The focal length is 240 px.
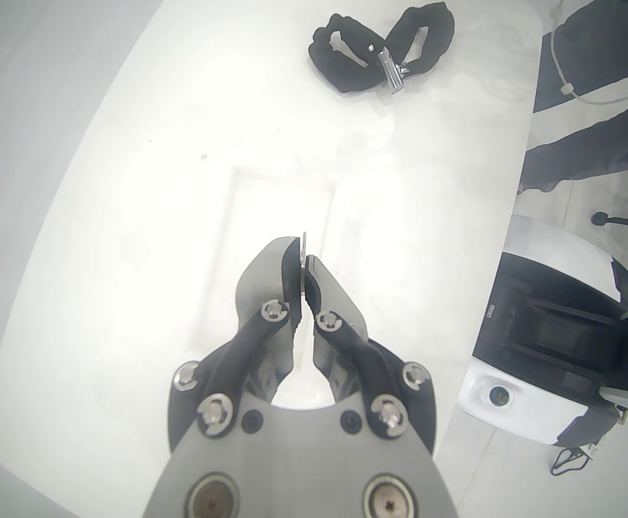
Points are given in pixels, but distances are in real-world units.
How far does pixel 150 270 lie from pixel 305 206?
0.707 feet

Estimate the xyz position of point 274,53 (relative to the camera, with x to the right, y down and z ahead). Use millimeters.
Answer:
(-43, -296, 323)

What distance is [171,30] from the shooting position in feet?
1.07

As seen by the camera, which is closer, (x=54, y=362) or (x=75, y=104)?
(x=54, y=362)

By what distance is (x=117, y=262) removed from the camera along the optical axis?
29.5 centimetres

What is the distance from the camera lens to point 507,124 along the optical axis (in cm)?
31.5

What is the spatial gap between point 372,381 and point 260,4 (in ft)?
1.66

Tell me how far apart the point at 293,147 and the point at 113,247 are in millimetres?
271

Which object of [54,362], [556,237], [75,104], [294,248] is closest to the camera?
[294,248]

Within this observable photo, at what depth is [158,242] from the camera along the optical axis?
298mm

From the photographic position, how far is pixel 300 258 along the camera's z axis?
0.441 ft

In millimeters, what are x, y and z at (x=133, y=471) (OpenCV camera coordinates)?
(-218, 269, 273)

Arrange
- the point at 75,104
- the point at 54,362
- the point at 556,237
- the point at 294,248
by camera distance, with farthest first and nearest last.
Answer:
the point at 556,237, the point at 75,104, the point at 54,362, the point at 294,248

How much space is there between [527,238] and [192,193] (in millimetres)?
817

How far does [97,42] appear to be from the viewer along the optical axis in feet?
1.03

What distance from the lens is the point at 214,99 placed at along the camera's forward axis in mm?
316

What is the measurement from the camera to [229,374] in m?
0.07

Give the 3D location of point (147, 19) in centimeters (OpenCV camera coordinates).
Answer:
(-24.5, -37.5, 32.8)

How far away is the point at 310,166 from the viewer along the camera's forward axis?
12.13 inches

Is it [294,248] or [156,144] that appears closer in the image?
[294,248]

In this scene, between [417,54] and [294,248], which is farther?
[417,54]

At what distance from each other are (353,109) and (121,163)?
326mm

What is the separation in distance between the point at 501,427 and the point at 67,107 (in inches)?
44.65
